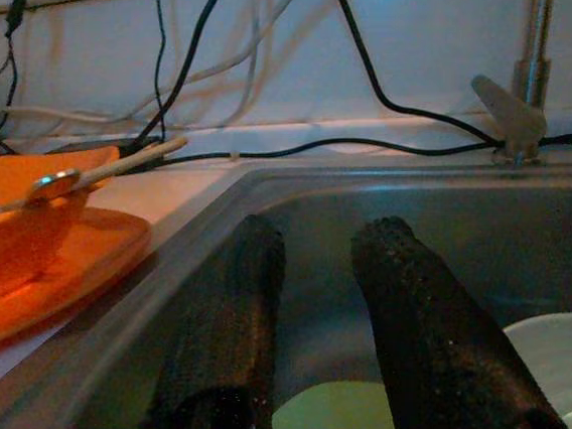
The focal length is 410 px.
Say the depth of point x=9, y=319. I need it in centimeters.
It's about 19.6 centimeters away.
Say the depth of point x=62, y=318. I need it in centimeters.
It's about 19.2 centimeters away.
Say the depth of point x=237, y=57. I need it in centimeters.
It's about 44.0 centimeters away.
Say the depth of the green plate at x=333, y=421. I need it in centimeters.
It's about 30.2 centimeters away.
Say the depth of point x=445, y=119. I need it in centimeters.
It's about 38.3 centimeters away.
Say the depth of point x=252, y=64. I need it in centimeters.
It's about 44.2 centimeters away.
